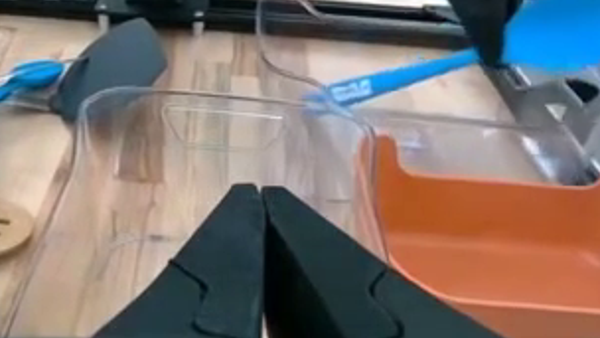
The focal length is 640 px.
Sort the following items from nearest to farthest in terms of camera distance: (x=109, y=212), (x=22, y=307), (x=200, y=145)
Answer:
(x=22, y=307), (x=109, y=212), (x=200, y=145)

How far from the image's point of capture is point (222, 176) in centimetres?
49.9

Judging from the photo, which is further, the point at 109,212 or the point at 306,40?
the point at 306,40

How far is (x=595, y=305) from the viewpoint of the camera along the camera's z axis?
1.457 ft

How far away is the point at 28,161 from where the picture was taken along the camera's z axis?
476 mm

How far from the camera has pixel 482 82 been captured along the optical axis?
699mm

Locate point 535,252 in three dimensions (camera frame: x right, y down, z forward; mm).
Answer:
(157, 54, 474)

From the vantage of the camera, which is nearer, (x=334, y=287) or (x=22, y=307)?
(x=334, y=287)

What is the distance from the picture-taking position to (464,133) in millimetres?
605

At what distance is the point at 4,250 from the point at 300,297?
36.6cm

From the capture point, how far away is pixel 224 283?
7.1 centimetres

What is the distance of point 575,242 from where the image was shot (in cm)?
47.7

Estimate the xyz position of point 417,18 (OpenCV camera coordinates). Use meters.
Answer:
(0.140, -0.183, 0.798)

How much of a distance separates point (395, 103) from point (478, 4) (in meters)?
0.19

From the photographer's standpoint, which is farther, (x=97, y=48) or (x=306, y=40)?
(x=306, y=40)

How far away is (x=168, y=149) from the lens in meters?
0.52

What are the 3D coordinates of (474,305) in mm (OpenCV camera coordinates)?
(78, 61, 317)

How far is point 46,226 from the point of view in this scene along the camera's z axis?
1.388 feet

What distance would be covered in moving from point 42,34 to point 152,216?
0.32 meters

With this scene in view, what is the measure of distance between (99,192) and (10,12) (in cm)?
35.0

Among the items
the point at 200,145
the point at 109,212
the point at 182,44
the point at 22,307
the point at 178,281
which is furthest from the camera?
the point at 182,44

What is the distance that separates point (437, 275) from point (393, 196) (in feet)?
0.18

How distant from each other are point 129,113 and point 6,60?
15.8 centimetres
